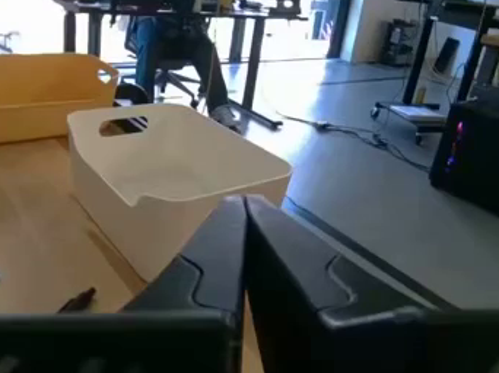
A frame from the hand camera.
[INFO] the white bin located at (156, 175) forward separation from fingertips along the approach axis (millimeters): 374
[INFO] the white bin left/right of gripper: left
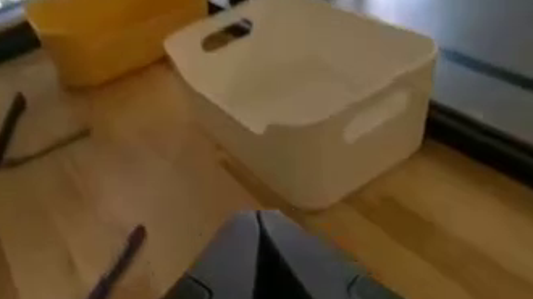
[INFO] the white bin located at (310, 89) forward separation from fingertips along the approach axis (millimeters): 375
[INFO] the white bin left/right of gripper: right
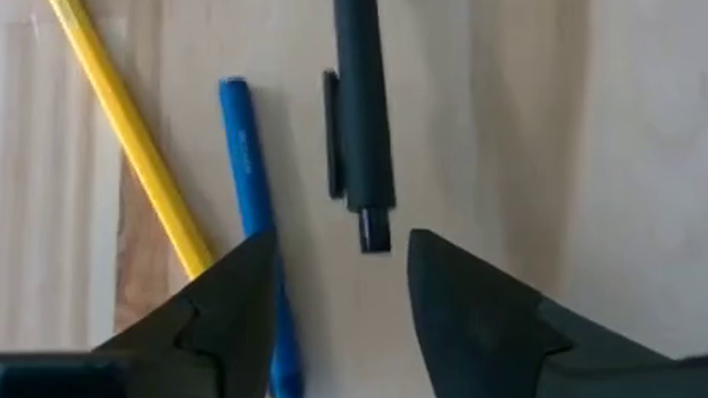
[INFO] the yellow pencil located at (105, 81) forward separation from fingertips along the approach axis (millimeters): 44
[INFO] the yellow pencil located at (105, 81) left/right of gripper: left
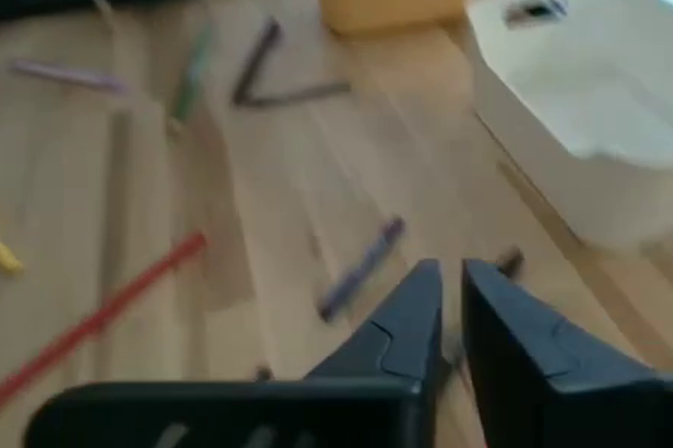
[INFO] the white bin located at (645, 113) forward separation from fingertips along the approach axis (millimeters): 276
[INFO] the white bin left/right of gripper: right
